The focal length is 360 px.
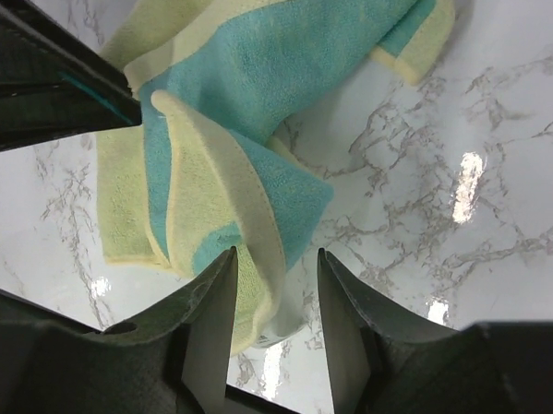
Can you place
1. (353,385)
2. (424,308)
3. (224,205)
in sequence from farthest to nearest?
(424,308) → (224,205) → (353,385)

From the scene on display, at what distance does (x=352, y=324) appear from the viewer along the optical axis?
0.079 meters

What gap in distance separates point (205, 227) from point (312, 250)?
7.0 centimetres

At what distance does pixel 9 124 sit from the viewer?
164 millimetres

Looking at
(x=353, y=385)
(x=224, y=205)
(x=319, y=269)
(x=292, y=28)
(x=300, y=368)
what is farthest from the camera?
(x=300, y=368)

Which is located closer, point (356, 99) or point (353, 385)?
point (353, 385)

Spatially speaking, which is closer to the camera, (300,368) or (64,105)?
(64,105)

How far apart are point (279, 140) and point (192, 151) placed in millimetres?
52

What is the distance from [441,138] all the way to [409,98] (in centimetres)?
2.7

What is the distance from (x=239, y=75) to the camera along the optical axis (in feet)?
0.555

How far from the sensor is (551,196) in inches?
6.69

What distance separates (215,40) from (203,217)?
8.8cm

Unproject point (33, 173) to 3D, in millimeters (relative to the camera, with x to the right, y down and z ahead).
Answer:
(-210, -29, 312)

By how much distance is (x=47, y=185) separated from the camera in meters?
0.308

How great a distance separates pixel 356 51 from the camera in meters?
0.174

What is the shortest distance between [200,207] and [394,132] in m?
0.110

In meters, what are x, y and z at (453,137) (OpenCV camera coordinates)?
(0.090, -0.035, 0.181)

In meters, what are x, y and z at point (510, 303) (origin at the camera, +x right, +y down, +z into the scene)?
(0.123, 0.051, 0.187)

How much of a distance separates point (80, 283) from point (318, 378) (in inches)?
8.72

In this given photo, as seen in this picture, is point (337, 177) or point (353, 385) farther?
point (337, 177)

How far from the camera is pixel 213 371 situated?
97 mm

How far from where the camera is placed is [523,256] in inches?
7.08

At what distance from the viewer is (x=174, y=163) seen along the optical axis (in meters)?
0.193
